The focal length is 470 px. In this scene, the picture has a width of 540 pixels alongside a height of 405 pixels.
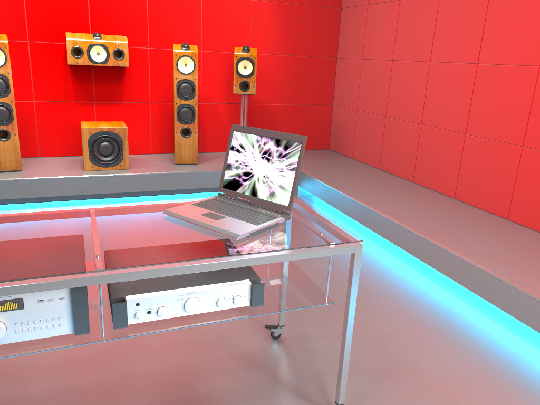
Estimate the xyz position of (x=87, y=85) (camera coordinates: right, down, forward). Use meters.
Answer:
(-1.65, -1.06, 4.23)

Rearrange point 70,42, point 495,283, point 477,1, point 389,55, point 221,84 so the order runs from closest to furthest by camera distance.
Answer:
point 495,283 < point 477,1 < point 70,42 < point 389,55 < point 221,84

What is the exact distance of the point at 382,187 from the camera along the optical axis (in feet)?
12.6

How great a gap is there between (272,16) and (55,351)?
380 centimetres

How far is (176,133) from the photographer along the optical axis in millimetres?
4151

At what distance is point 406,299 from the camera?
2.54 m

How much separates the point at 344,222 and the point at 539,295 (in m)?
1.73

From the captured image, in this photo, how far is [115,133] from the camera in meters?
3.86

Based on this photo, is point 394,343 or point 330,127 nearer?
point 394,343

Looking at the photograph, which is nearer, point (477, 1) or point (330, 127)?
point (477, 1)

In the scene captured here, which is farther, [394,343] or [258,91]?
[258,91]

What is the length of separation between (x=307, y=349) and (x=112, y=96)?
324 cm

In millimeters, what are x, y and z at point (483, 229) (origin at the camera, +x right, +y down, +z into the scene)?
(1351, 169, 2962)

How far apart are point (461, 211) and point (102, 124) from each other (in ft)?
9.63

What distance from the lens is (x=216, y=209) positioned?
1.62m

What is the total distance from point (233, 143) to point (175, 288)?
0.63 metres

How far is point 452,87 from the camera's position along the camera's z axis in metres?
3.55

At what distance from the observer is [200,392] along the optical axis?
1768 millimetres

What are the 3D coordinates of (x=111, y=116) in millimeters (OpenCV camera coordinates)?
(-1491, -809, 4386)

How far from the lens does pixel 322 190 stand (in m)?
3.90

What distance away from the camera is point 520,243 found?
2751mm

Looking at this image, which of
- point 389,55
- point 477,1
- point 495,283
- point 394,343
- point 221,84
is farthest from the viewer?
point 221,84

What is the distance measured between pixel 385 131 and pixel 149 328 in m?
3.51
